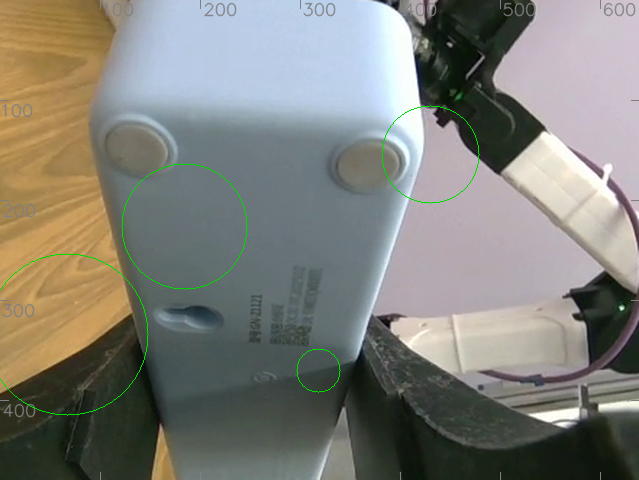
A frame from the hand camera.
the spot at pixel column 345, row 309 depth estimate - 9.5 centimetres
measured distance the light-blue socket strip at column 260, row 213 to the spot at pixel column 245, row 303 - 2.2 centimetres
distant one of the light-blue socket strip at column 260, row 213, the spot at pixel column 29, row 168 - the spot at pixel column 29, row 168
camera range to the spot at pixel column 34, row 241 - 32.7 centimetres
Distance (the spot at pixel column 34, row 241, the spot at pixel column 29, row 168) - 4.7 centimetres
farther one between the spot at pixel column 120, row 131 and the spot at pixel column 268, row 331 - the spot at pixel column 268, row 331
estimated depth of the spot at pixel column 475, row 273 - 92.3 centimetres
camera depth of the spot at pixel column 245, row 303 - 9.3 centimetres
